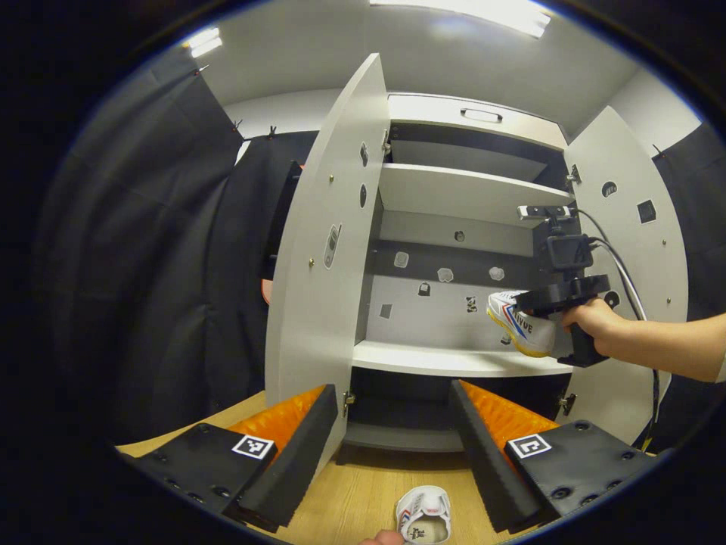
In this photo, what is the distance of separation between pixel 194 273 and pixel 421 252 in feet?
2.671

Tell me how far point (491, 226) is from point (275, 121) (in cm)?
151.1

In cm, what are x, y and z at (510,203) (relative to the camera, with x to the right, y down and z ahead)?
(37.4, -20.9, 51.9)

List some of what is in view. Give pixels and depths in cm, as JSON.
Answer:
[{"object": "shoe cabinet", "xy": [455, 188], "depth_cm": 51.5}]

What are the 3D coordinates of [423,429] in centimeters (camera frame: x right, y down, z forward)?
(12.5, 41.2, 43.5)

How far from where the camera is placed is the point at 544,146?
1.376 ft

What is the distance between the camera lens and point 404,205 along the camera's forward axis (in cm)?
67.3

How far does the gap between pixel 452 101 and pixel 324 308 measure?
2.314 ft

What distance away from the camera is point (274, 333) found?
0.170m

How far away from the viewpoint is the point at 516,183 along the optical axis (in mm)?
425

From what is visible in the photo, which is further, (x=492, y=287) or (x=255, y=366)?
(x=255, y=366)

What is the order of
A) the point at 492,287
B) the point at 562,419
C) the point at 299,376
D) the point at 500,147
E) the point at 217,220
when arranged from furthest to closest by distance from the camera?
1. the point at 217,220
2. the point at 492,287
3. the point at 500,147
4. the point at 562,419
5. the point at 299,376

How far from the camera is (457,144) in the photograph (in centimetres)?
55.2

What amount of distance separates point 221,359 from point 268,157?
1.080 m

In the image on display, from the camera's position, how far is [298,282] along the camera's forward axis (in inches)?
7.64

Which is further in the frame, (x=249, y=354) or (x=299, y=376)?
(x=249, y=354)

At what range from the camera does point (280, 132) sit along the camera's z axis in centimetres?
112.1

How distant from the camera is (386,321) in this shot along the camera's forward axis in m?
0.688
